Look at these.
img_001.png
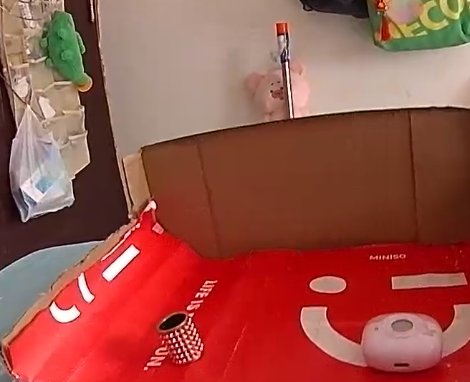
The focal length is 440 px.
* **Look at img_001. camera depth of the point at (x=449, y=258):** 37.3 centimetres
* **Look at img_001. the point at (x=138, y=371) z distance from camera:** 29.9 centimetres
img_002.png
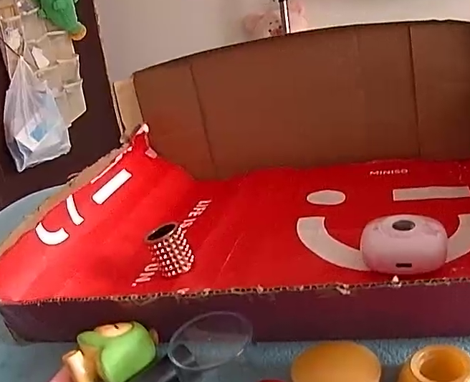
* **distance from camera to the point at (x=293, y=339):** 20.7 centimetres
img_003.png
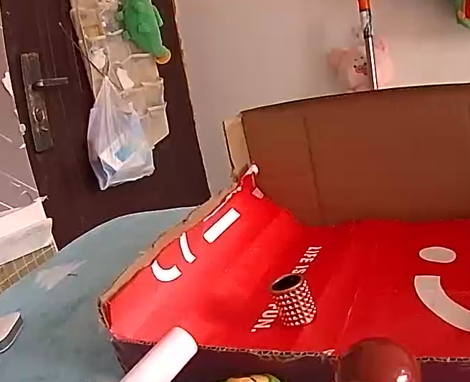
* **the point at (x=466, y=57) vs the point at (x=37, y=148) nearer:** the point at (x=37, y=148)
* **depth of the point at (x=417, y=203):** 41.4 centimetres
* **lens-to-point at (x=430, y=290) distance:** 28.9 centimetres
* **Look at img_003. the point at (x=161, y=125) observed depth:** 149.5 centimetres
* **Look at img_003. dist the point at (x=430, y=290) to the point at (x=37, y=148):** 102.0 centimetres
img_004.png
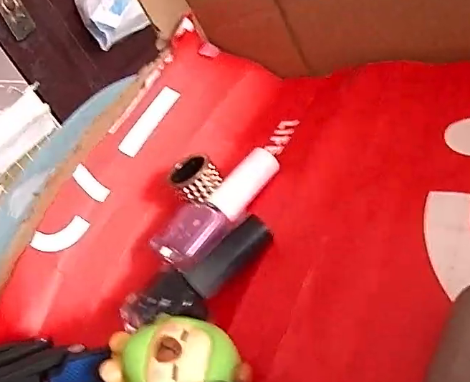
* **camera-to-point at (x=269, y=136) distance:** 28.0 centimetres
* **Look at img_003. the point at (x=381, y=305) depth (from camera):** 28.8 centimetres
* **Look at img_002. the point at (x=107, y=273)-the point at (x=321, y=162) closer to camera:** the point at (x=107, y=273)
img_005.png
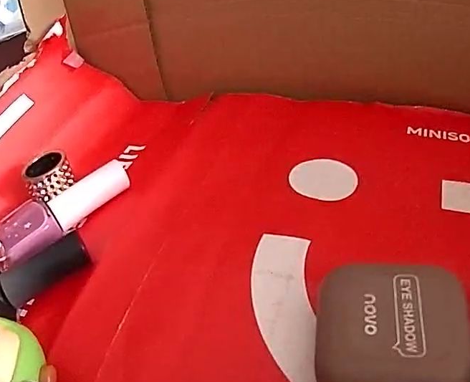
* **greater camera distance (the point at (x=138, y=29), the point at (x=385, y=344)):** the point at (x=138, y=29)
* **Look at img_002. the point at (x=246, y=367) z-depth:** 20.0 centimetres
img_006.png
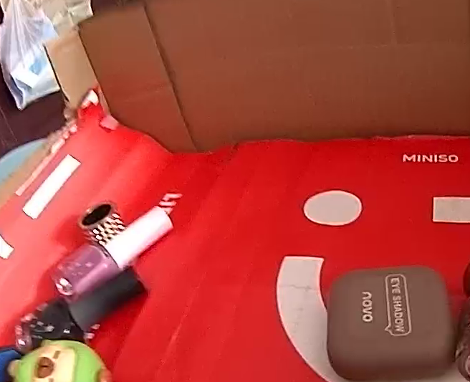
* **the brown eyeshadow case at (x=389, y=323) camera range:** 14.5 centimetres
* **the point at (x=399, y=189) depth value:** 24.1 centimetres
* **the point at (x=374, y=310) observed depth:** 15.2 centimetres
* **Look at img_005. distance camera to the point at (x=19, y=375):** 12.5 centimetres
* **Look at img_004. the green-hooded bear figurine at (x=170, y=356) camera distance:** 14.4 centimetres
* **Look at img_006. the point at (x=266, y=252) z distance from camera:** 22.6 centimetres
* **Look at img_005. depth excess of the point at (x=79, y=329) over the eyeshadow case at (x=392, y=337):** 4.8 centimetres
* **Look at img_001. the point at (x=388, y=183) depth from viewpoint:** 40.7 centimetres
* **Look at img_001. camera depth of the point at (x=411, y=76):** 132.6 centimetres
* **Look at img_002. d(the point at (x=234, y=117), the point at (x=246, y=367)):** 29.4 centimetres
